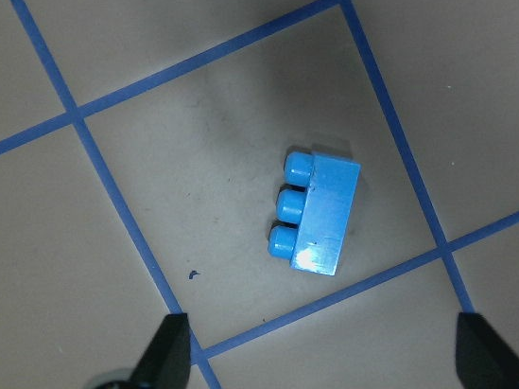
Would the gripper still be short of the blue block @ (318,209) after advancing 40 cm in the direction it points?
nope

